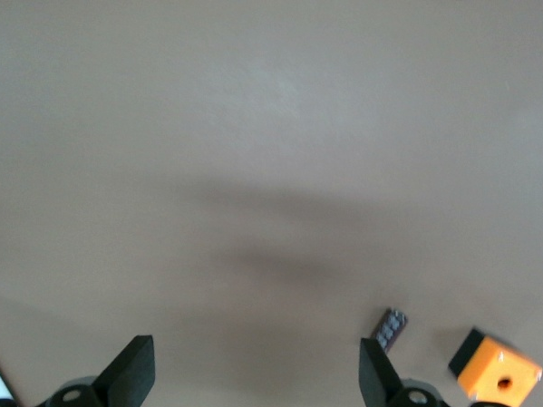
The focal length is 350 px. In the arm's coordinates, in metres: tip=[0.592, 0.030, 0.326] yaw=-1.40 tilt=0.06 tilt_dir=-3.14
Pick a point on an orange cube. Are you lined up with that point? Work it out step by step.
Orange cube: pixel (495, 372)
Spot straight below the gripper: (275, 221)
Error right in the image ≈ 0.292 m
Error up in the image ≈ -0.198 m
Image right, in the arm's axes = (cos(yaw), sin(yaw)) = (cos(-1.40), sin(-1.40)) = (0.170, -0.985)
Image up, in the arm's axes = (-sin(yaw), cos(yaw)) = (0.985, 0.170)
Move = error right × image right + error up × image up = 0.292 × (0.170, -0.985) + (-0.198) × (0.985, 0.170) = (-0.145, -0.321) m
Goal = tip + move = (0.592, 0.030) + (-0.145, -0.321) = (0.447, -0.291) m
Distance to move = √((-0.145)² + (-0.321)²) = 0.352 m
Lined up (within 0.02 m)? 0.352 ≥ 0.02, so no
